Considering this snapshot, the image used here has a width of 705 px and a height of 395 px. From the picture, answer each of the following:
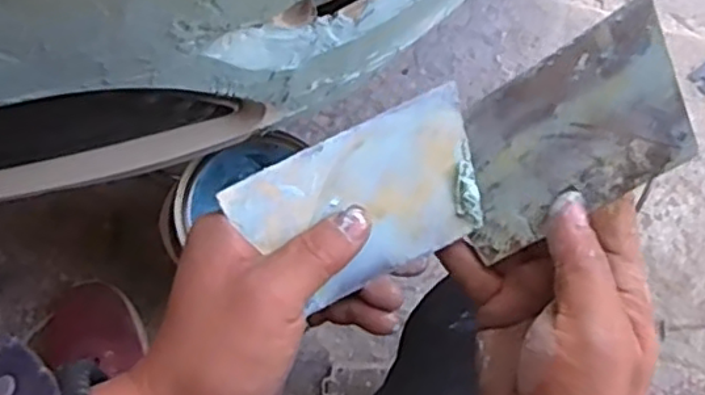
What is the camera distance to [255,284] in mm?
328

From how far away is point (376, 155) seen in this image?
0.377m

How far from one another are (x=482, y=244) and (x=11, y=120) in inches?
12.71

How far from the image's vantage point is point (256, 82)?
0.489 metres

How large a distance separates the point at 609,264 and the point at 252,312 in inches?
6.53

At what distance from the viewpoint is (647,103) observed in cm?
34.4

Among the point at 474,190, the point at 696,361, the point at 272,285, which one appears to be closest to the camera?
the point at 272,285

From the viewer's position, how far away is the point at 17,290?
33.96 inches

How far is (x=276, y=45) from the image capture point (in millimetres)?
478

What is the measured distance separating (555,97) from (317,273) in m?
0.142

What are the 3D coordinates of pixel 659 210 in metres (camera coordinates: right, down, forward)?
(0.355, 0.015, 0.877)

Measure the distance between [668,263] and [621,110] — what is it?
0.591 metres

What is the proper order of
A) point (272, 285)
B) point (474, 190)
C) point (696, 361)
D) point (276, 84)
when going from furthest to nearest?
1. point (696, 361)
2. point (276, 84)
3. point (474, 190)
4. point (272, 285)

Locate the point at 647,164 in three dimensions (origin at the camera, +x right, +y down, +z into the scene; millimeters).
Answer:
(135, -15, 347)

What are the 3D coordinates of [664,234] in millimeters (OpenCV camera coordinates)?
(361, 43, 877)

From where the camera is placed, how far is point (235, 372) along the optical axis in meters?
0.322

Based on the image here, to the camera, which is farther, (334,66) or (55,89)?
(334,66)

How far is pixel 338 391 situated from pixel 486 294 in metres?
0.460

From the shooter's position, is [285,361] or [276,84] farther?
[276,84]

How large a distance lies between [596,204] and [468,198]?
0.062 m

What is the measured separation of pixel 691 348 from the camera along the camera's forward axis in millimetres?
859

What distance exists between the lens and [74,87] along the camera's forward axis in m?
0.419

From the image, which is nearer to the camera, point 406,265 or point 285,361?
point 285,361
